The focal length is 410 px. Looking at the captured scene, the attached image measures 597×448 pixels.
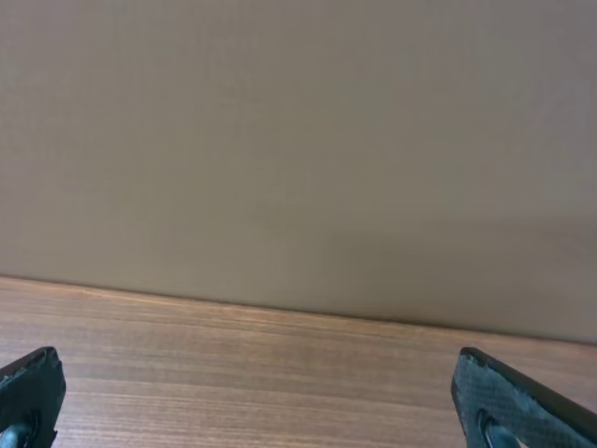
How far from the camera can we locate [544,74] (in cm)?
26.4

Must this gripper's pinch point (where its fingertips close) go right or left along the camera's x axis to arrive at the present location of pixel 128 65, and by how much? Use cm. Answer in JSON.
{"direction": "left", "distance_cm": 10.2}

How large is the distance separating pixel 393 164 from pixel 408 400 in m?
0.246

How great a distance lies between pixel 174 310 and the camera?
441 mm

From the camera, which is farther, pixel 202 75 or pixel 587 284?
pixel 587 284

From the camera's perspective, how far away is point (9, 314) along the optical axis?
1.312 ft

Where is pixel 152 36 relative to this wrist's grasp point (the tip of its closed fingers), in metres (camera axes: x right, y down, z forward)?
(-0.081, -0.151, 0.148)

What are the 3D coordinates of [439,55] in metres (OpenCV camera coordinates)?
(0.086, -0.103, 0.255)

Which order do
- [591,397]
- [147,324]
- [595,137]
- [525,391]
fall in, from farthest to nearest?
[591,397], [147,324], [595,137], [525,391]

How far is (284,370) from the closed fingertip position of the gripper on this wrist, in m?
0.339

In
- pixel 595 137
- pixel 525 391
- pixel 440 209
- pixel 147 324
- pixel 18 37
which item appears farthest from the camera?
pixel 147 324

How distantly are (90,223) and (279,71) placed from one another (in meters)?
0.236

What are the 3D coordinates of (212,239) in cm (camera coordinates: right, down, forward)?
(-8.4, 1.5, 38.2)

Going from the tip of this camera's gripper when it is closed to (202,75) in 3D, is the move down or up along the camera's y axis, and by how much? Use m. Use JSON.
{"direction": "up", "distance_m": 0.132}

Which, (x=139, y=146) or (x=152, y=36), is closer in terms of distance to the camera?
(x=152, y=36)

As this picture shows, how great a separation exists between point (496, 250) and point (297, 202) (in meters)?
0.193

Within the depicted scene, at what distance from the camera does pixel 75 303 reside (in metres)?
0.424

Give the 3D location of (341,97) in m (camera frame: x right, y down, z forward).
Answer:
(0.028, -0.085, 0.275)

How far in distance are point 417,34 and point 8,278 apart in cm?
47.6

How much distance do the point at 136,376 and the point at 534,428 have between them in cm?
38.4

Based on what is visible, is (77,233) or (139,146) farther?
(77,233)

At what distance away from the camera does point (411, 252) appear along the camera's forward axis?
390 millimetres

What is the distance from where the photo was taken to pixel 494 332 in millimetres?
497

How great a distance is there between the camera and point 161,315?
43.2cm

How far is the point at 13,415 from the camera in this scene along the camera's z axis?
0.071m

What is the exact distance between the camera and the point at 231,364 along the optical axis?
16.06 inches

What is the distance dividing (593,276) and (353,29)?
347 mm
